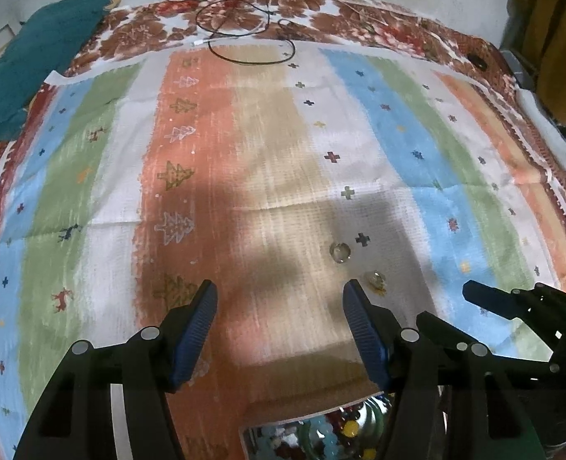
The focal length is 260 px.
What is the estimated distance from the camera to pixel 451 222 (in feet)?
0.90

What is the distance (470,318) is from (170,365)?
294 millimetres

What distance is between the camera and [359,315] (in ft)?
0.31

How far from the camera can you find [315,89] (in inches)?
14.37

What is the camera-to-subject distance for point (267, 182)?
0.27m

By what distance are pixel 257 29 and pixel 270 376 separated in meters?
0.66

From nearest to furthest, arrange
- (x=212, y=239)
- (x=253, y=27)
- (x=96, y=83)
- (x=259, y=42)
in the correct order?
(x=212, y=239) < (x=96, y=83) < (x=259, y=42) < (x=253, y=27)

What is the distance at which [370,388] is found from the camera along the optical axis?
0.499 ft

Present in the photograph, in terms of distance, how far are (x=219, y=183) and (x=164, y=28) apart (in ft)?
1.74

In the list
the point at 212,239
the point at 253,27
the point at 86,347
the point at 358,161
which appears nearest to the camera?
the point at 86,347

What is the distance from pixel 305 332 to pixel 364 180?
0.18 metres

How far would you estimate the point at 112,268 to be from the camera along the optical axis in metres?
0.20

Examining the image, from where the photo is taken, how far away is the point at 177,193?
0.25 meters

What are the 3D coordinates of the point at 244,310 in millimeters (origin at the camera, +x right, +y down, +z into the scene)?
(-33, 68, 209)

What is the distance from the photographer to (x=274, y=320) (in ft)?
0.68

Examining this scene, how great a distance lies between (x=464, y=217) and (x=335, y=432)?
0.30m

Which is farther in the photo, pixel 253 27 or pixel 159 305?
pixel 253 27

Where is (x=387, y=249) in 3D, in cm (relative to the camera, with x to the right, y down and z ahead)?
(10.8, 2.1, 25.0)

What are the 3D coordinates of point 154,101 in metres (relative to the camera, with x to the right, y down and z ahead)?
(-0.195, -0.193, 0.315)

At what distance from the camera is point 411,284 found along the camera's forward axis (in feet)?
0.77

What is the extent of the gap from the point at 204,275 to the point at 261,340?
76 millimetres

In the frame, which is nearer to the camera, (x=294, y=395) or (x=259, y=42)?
(x=294, y=395)

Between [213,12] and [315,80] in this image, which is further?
[213,12]
